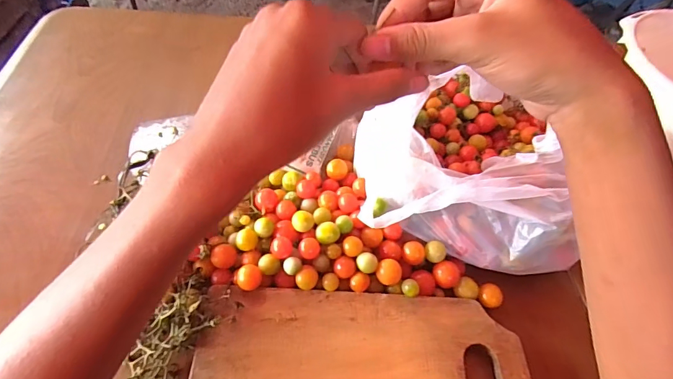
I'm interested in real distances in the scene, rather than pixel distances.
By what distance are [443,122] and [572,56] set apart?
0.799 feet

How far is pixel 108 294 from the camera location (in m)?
0.175

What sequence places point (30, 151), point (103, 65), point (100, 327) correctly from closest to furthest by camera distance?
point (100, 327) < point (30, 151) < point (103, 65)

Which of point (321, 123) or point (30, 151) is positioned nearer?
point (321, 123)

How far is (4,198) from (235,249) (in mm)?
230

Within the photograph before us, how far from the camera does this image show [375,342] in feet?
1.006

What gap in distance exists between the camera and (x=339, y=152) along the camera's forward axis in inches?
16.64

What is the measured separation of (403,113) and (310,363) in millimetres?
223

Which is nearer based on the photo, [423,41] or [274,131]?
[274,131]

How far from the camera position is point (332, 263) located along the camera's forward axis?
1.084ft

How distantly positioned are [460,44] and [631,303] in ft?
0.567

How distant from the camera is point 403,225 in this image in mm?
353

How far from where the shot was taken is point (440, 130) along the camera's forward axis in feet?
1.409

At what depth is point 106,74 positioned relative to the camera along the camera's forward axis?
47.7cm

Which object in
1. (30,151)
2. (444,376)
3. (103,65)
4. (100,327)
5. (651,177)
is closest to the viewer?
(100,327)

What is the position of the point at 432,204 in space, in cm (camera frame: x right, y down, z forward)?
(8.0, 1.2, 33.3)

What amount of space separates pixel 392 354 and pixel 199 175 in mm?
211

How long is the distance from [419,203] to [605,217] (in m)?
0.137

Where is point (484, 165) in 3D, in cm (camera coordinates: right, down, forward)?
(13.2, -2.2, 35.5)

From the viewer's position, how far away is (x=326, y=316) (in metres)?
0.313

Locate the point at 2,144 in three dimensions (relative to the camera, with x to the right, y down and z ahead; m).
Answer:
(-0.341, -0.046, 0.388)

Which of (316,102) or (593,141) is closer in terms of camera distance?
(316,102)

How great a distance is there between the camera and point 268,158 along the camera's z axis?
18.2cm
